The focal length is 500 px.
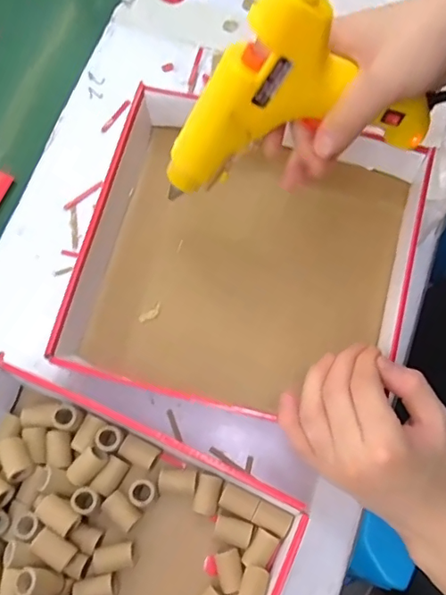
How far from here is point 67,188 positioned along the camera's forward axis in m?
0.448

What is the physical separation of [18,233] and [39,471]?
203 millimetres

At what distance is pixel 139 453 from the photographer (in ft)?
1.145

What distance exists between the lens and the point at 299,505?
0.311 meters

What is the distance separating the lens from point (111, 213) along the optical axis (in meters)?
0.430

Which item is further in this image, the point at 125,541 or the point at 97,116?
the point at 97,116

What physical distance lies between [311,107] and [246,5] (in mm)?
248

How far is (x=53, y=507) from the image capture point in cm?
32.3

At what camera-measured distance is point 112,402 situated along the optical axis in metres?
0.377

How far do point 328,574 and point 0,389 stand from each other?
267 millimetres

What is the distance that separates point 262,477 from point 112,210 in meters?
0.245

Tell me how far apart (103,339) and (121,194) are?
124mm

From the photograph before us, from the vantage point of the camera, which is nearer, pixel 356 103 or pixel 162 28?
pixel 356 103

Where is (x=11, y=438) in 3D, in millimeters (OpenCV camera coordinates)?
(-142, 98, 345)

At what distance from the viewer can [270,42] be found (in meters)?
0.288

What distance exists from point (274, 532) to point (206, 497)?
0.171 feet

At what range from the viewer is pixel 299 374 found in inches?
15.26

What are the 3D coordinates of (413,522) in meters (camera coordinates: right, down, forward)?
(0.127, 0.150, 0.309)

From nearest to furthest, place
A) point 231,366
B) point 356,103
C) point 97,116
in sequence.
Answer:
point 356,103
point 231,366
point 97,116

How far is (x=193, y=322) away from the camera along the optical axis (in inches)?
15.63

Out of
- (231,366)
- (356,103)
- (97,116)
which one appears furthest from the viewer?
(97,116)

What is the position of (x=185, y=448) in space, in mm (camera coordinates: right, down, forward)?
(-23, 101, 323)
